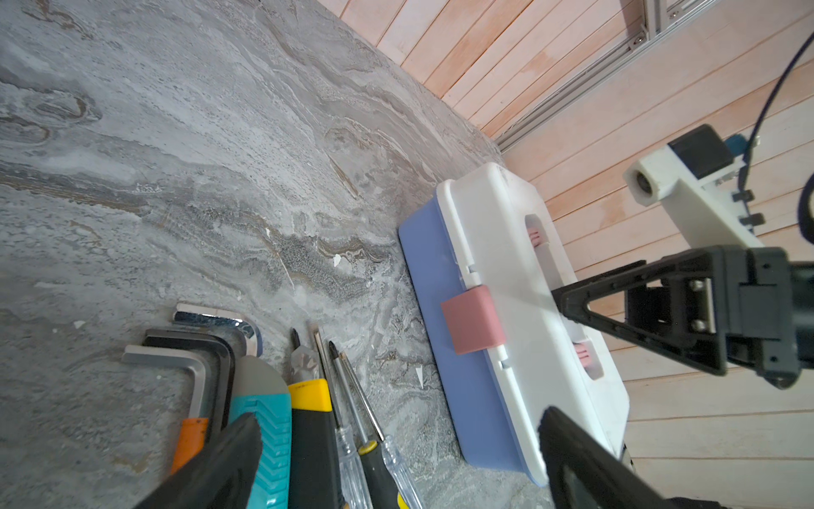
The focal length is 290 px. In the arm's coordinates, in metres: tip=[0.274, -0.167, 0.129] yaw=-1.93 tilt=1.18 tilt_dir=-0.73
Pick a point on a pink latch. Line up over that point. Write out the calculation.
Pink latch: pixel (473, 319)
Where the gripper would land: (276, 442)
Error right in the image ≈ 0.141 m
Error up in the image ≈ 0.090 m
Image right, in the arm's axes = (cos(yaw), sin(yaw)) = (cos(-1.93), sin(-1.93)) = (-0.352, -0.936)
Image up, in the arm's axes = (-sin(yaw), cos(yaw)) = (0.936, -0.352)
Move = error right · image right + error up · image up = 0.141 · (-0.352, -0.936) + 0.090 · (0.936, -0.352) = (0.035, -0.164) m
New position = tip + move = (0.274, -0.167) + (0.035, -0.164) = (0.309, -0.331) m
Distance to move = √(0.035² + (-0.164)²) = 0.168 m
Already lined up (within 0.02 m)? 0.168 ≥ 0.02, so no
